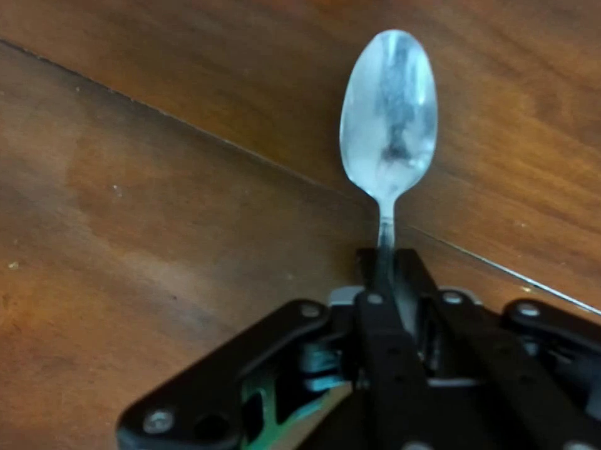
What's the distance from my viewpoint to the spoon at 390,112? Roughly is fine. around 16 cm
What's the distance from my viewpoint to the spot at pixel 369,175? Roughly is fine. around 16 cm
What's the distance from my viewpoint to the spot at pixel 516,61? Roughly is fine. around 17 cm
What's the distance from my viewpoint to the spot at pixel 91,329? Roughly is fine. around 18 cm
